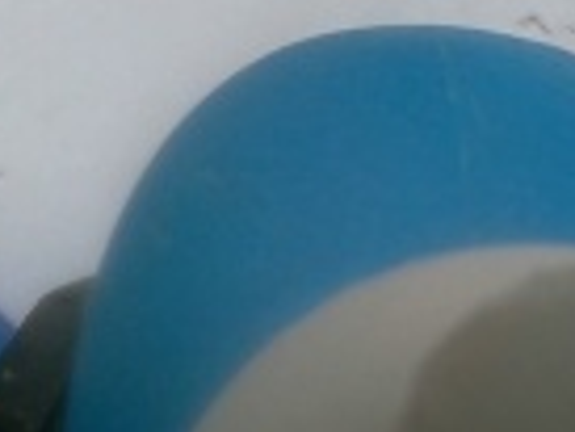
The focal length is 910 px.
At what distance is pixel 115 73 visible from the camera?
0.500m

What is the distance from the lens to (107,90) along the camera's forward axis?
0.499m

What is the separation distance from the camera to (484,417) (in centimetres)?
5.8

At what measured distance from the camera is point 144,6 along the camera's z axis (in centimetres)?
50.4

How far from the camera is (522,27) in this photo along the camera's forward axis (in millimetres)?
480
